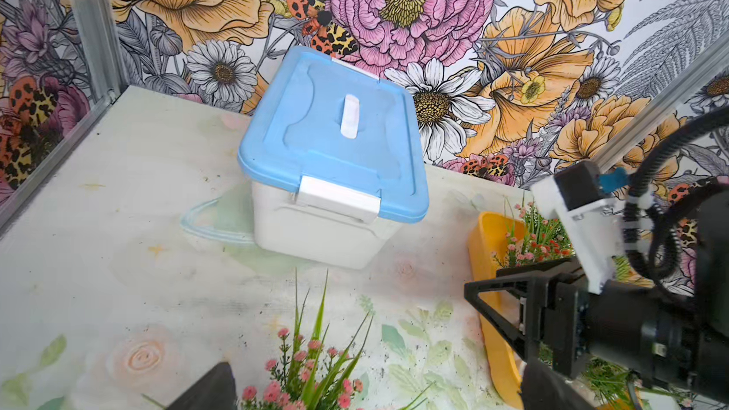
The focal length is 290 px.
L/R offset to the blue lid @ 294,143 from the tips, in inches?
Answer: Left: 4.2 in
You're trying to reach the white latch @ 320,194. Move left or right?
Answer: Left
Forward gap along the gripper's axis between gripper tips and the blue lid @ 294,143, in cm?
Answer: 28.8 cm
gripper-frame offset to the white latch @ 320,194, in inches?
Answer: Left: 2.7 in, then down: 1.5 in, then forward: 9.2 in
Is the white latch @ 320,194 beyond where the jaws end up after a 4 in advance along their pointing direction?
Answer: Yes
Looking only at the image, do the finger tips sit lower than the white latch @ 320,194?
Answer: Yes
